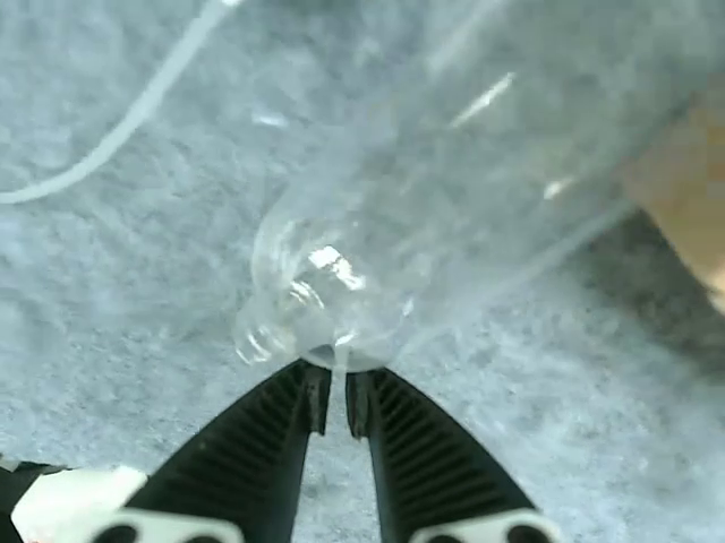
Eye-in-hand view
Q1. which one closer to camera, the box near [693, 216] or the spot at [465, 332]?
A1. the box near [693, 216]

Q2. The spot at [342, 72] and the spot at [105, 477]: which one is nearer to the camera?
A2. the spot at [342, 72]

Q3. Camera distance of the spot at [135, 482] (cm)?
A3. about 18.4 cm

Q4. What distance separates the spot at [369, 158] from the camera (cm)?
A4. about 11.5 cm

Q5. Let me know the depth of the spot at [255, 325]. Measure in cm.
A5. about 14.5 cm

